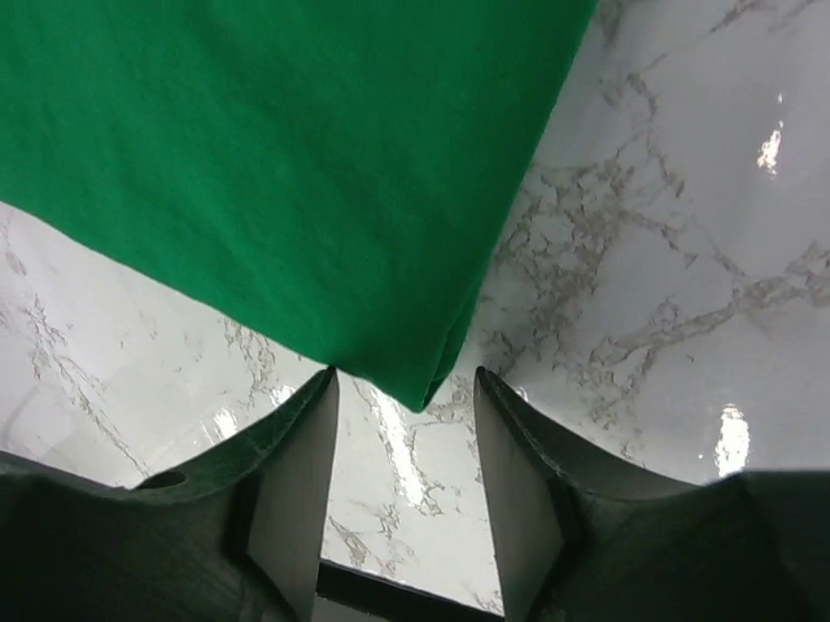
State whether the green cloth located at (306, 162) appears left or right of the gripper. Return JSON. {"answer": "left"}
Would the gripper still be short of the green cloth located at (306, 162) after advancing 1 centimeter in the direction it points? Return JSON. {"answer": true}
